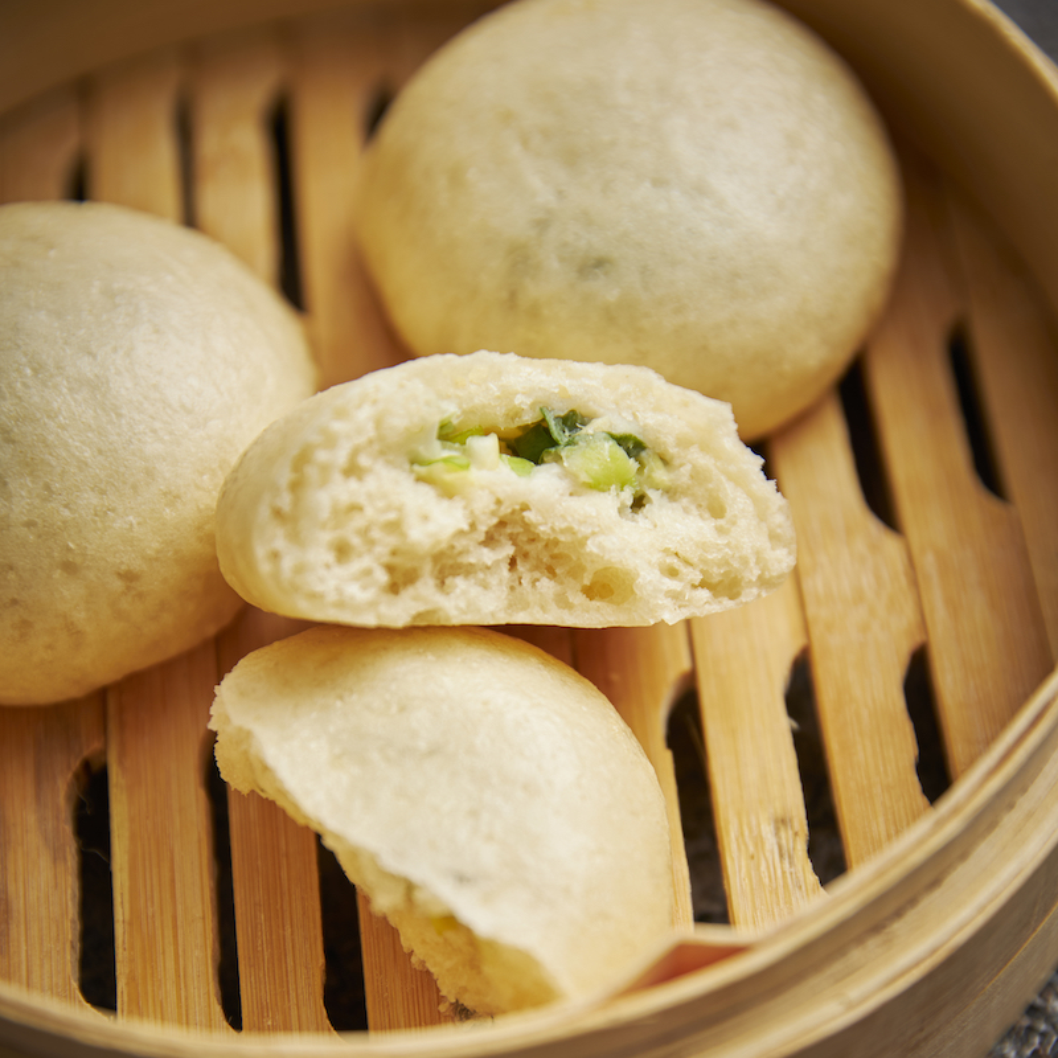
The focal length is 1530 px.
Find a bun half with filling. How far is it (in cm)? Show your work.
Location: (503, 499)
Edges: (221, 503), (780, 499)
Span in pixels = sqrt((780 - 221)^2 + (503 - 499)^2) = 559 px
Real span ≈ 7.3 cm
Distance from the camera = focal length * real span / span in pixels = 1530 * 7.3 / 559 = 20.0 cm
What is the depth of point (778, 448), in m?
0.24
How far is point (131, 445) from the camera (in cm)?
20.7
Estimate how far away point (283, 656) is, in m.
0.20
